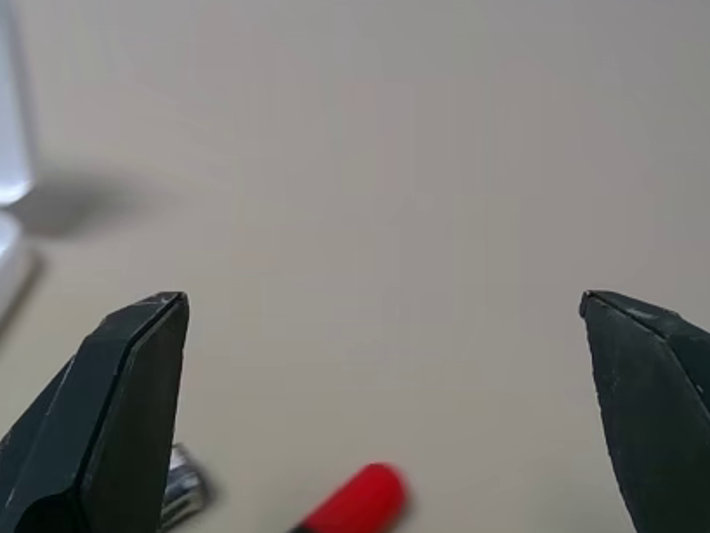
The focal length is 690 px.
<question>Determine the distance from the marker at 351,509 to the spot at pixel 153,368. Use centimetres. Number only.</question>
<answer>9.8</answer>
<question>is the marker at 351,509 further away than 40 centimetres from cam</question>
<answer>nope</answer>
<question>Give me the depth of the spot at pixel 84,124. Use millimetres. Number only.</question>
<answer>324</answer>
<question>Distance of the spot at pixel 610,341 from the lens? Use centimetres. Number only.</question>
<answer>11.4</answer>
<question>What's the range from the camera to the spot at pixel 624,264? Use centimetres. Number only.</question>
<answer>29.6</answer>
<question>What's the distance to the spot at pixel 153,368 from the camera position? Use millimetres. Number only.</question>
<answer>100</answer>
